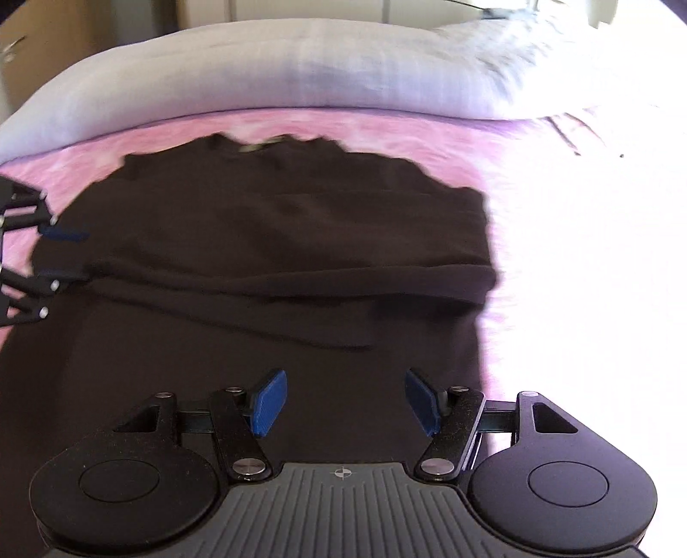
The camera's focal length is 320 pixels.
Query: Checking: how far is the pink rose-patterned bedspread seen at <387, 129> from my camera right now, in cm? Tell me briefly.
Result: 39.3 centimetres from the camera.
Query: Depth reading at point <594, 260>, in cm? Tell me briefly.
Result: 27.4 centimetres.
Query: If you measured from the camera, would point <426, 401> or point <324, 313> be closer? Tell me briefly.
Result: Closer: point <426, 401>
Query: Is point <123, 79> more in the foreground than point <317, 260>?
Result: No
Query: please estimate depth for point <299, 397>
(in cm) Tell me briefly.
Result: 18.5 centimetres, roughly.
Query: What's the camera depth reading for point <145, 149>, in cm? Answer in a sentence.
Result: I'd say 36.0 centimetres.
